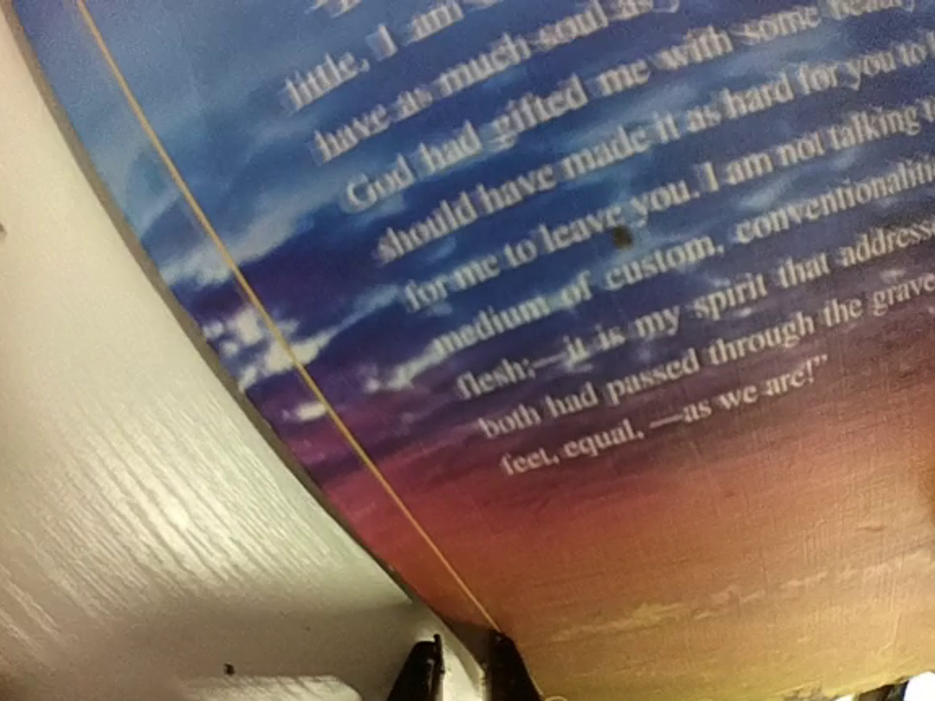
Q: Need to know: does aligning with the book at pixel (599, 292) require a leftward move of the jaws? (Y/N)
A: N
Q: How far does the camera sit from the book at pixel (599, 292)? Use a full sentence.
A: The book at pixel (599, 292) has a depth from the camera of 57 millimetres.
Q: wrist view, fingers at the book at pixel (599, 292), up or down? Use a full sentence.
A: As shown by the wrist cam, the gripper reaches the book at pixel (599, 292) in aim by moving up.
